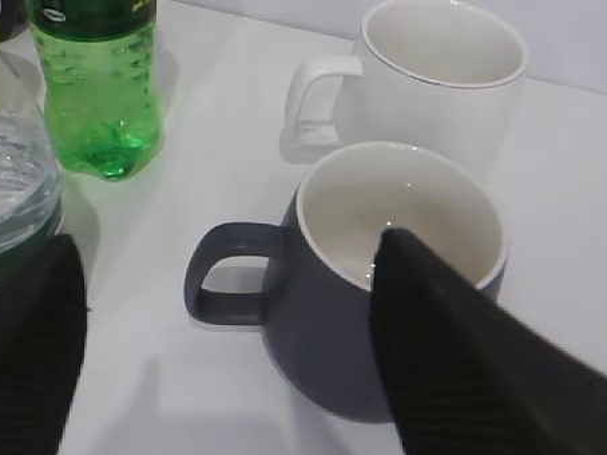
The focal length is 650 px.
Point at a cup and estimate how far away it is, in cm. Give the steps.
Pixel: (368, 188)
Opposite edges: (272, 356), (446, 158)
Size in the image = √((446 - 272)² + (356 - 158)²) = 264 px
Actual size ≈ 10.4 cm
Distance = focal length · actual size / size in the image = 650 · 10.4 / 264 = 25.6 cm
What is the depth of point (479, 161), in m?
0.33
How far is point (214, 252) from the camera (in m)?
0.24
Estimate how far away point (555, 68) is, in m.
0.43
